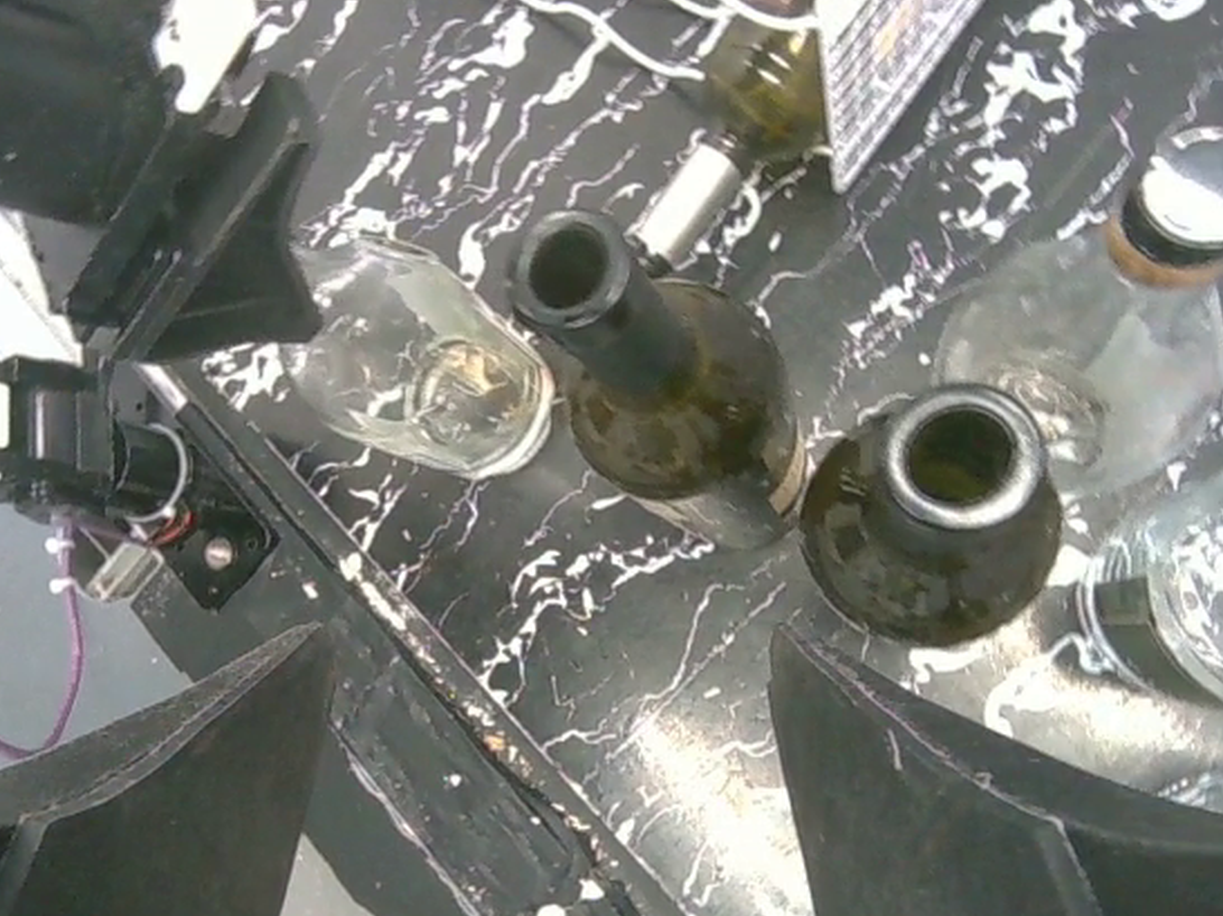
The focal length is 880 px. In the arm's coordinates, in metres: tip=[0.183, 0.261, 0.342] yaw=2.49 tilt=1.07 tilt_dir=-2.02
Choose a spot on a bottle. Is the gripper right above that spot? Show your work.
Bottle: pixel (682, 402)
Where the gripper would land: (764, 669)
Error right in the picture ≈ 0.002 m
Error up in the picture ≈ 0.076 m
Picture right, in the arm's axes = (cos(yaw), sin(yaw)) = (cos(2.49), sin(2.49)) = (-0.795, 0.606)
Picture up, in the arm's axes = (-sin(yaw), cos(yaw)) = (-0.606, -0.795)
Move = error right * picture right + error up * picture up = 0.002 * (-0.795, 0.606) + 0.076 * (-0.606, -0.795) = (-0.048, -0.059) m
Goal = tip + move = (0.183, 0.261) + (-0.048, -0.059) = (0.135, 0.202) m
Length of the move = sqrt((-0.048)^2 + (-0.059)^2) = 0.076 m
Lined up (within 0.02 m)? 0.076 >= 0.02, so no
